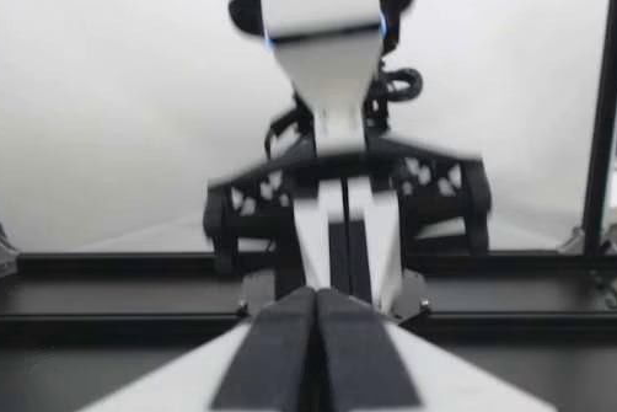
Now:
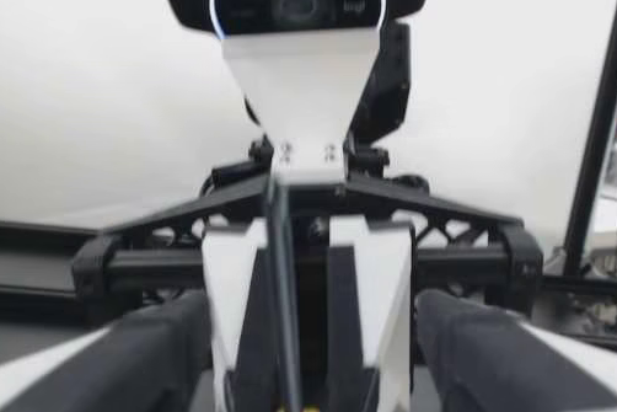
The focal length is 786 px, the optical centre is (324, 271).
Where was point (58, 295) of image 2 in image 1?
[111, 319]
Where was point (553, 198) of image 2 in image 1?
[568, 180]
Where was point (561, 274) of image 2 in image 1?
[581, 253]
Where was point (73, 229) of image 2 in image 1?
[117, 254]
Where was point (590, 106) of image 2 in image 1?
[595, 89]
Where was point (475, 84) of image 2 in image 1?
[482, 79]
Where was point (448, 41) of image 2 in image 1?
[451, 41]
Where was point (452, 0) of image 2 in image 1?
[452, 2]
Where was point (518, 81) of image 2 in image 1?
[523, 73]
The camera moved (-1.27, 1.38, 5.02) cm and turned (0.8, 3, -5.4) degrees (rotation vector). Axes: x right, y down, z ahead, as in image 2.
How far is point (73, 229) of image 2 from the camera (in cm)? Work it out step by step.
Match in image 1: (117, 254)
Lens distortion: small
Without the rotation = (117, 254) rotated by (-0.8, -3, 5.4) degrees = (75, 243)
Shift in y = 243 - 229 = 14 px
Pixels from centre = 243 - 271 = -28 px
Depth = (focal length × move down - pixels from centre × move ahead) / shift = (786 × 1.38 - (-28) × 5.02) / 14 = (1084.68 - (-140.56)) / 14 = 1225.24 / 14 = 87.5 cm
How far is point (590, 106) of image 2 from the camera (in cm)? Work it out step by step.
Match in image 1: (595, 89)
Lens distortion: small
Without the rotation = (595, 89) rotated by (-0.8, -3, 5.4) degrees = (564, 127)
Shift in x = 564 - 590 = -26 px
Pixels from centre = 564 - 324 = 240 px
Depth = (focal length × move right - pixels from centre × move ahead) / shift = (786 × (-1.27) - 240 × 5.02) / (-26) = (-998.22 - 1204.8) / (-26) = -2203.02 / (-26) = 84.7 cm
